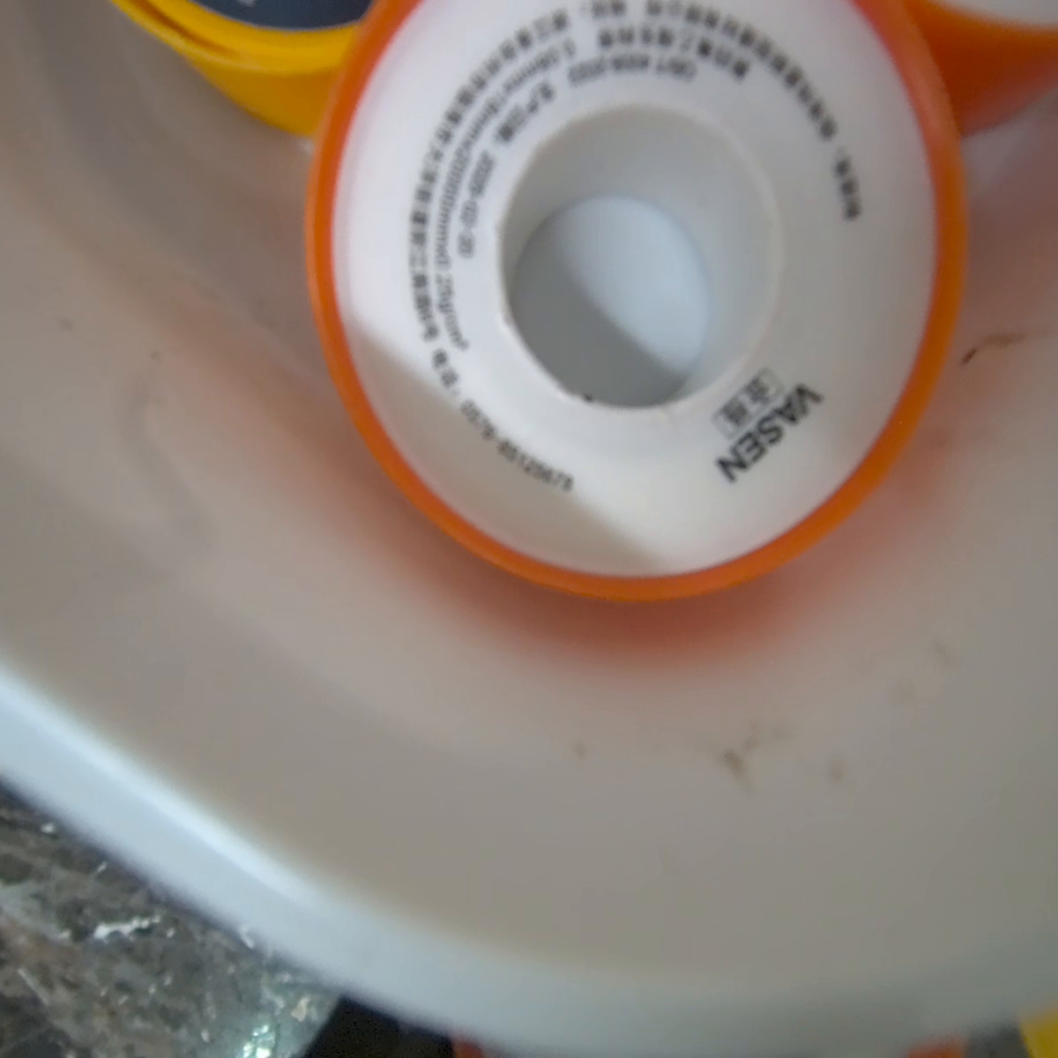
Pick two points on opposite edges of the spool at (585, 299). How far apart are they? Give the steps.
Real span ≈ 7.2 cm
Edges: (314, 299), (957, 299)
Span in the image = 957 − 314 = 643 px
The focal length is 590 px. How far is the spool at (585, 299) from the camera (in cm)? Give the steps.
Distance from the camera = focal length × real span ÷ span in the image = 590 × 7.2 ÷ 643 = 6.6 cm
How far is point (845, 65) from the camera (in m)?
0.07
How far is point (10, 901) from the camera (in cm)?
10.4
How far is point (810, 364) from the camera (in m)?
0.07
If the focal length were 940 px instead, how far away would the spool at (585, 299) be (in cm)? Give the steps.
Distance from the camera = focal length × real span ÷ span in the image = 940 × 7.2 ÷ 643 = 10.5 cm
